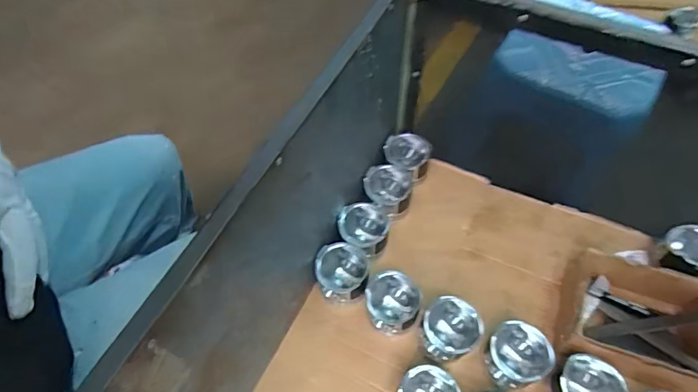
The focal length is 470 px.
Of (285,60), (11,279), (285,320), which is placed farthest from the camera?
(285,60)

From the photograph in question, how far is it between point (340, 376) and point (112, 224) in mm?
397

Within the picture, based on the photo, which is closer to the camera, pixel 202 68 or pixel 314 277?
pixel 314 277

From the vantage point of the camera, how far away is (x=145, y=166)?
26.71 inches

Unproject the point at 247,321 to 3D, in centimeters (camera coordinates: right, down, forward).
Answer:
(-12.8, 15.8, 58.5)

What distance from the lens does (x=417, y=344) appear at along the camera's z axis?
722 mm

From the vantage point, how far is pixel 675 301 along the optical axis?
719mm

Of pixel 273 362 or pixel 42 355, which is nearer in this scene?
pixel 42 355

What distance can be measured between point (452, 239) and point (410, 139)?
0.201 metres

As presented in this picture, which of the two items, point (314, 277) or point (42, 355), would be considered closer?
point (42, 355)

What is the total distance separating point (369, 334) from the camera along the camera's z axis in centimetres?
73.7

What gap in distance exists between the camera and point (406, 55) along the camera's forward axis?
723 millimetres

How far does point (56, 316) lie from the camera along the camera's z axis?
1.345 feet

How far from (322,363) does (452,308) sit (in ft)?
0.707

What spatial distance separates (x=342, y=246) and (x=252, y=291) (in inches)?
8.32

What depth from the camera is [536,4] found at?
61.0cm

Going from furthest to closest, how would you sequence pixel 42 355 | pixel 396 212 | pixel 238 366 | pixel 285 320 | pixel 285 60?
pixel 285 60 > pixel 396 212 > pixel 285 320 > pixel 238 366 > pixel 42 355

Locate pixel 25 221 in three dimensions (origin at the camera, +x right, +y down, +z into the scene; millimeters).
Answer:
(-242, 19, 349)

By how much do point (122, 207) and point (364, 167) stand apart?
1.258ft

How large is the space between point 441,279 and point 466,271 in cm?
4.6

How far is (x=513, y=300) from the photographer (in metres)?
0.781

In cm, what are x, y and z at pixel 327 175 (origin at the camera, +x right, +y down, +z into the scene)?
(-3.1, -2.8, 65.5)

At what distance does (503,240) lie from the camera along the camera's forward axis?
82.5 cm
